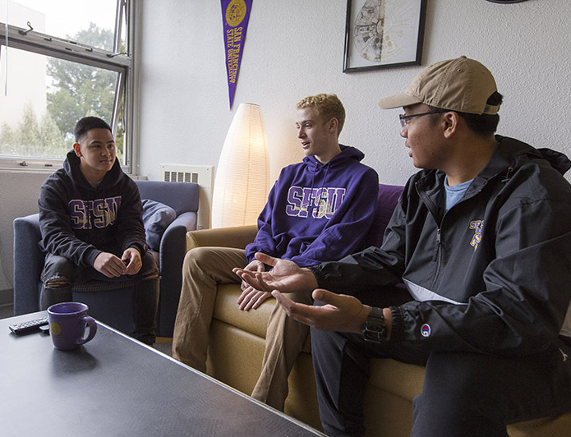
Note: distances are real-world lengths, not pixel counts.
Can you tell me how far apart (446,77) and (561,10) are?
0.91m

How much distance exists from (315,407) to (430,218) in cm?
74

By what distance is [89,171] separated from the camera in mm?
2113

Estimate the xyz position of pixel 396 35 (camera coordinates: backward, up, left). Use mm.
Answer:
(-2070, 919, -558)

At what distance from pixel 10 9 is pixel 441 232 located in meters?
3.20

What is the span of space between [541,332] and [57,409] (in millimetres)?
992

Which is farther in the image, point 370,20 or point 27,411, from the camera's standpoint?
point 370,20

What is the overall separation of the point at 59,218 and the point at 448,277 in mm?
1723

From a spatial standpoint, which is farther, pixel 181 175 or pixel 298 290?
pixel 181 175

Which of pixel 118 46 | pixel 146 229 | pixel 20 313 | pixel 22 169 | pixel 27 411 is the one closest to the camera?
pixel 27 411

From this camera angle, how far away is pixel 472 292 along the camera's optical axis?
107 cm

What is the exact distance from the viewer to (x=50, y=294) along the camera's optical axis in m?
1.78

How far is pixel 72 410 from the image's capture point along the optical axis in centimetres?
80

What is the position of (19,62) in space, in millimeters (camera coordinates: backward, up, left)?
(-2922, 1111, 1890)

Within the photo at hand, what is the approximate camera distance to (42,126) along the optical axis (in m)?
3.12

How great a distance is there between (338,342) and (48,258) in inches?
56.7

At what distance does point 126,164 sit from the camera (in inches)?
144

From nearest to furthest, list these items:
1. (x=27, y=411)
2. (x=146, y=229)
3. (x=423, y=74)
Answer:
(x=27, y=411) → (x=423, y=74) → (x=146, y=229)

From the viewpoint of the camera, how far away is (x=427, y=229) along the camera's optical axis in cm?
128

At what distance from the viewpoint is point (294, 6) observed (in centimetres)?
255

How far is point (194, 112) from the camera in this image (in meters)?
3.20

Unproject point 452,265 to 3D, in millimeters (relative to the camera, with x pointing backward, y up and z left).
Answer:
(-1156, -133, -469)
